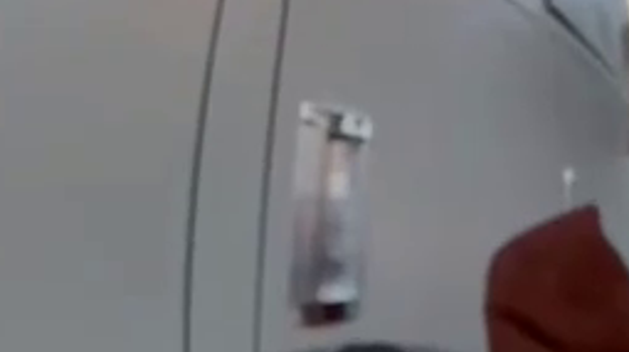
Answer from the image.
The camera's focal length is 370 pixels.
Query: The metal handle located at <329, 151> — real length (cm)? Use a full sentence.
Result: In the real world, the longest dimension of the metal handle located at <329, 151> is about 11.0 cm.
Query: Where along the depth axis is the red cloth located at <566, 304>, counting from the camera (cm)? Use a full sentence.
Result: The red cloth located at <566, 304> is at a depth of 10.9 cm.
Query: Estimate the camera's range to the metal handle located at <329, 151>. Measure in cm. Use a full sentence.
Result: The camera is separated from the metal handle located at <329, 151> by 18.4 cm.
